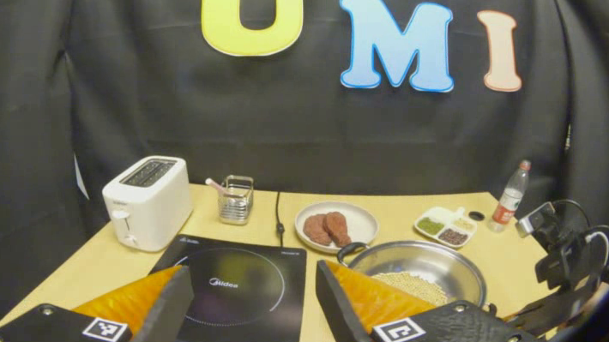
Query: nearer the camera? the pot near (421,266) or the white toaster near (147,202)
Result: The white toaster.
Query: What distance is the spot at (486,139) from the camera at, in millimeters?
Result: 797 mm.
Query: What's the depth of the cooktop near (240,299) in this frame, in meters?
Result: 0.406 m.
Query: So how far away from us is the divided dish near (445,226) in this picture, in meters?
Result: 0.703 m.
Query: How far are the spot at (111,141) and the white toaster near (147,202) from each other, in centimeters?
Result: 48.8 cm.
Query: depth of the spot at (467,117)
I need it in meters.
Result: 0.762 m.
